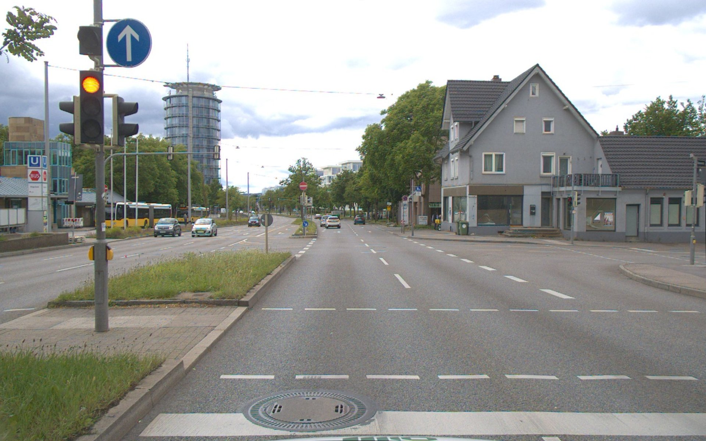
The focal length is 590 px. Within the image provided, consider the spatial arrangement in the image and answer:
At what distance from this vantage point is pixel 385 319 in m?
9.01

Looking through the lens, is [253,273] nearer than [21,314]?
No

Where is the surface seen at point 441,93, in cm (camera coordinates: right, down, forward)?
(857, -1217, 6134)

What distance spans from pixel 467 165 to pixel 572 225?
10001 mm

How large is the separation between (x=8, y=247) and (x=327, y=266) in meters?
17.4

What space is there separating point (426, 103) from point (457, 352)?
183 ft

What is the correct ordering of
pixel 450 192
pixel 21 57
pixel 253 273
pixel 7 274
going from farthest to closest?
pixel 450 192 > pixel 7 274 > pixel 253 273 > pixel 21 57

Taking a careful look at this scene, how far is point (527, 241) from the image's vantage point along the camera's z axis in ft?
120

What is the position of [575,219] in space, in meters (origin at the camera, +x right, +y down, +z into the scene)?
(14.75, 0.16, 40.35)

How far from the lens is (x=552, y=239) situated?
39.5 m

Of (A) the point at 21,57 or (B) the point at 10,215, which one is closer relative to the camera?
(A) the point at 21,57

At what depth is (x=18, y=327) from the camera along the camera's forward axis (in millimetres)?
7933

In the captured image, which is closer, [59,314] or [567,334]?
[567,334]

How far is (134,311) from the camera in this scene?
925 centimetres

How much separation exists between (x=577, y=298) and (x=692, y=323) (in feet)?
8.62

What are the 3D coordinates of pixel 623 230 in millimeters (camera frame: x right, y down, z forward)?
(17872, 859, 40146)

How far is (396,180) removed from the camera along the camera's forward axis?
201ft

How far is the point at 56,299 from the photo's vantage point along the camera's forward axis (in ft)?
35.3

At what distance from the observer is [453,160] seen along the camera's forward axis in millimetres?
49708

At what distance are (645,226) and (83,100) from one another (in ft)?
131

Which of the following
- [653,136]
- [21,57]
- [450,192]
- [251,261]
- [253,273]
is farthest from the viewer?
[450,192]

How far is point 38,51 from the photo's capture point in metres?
3.53

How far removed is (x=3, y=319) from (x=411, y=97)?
56.3 m
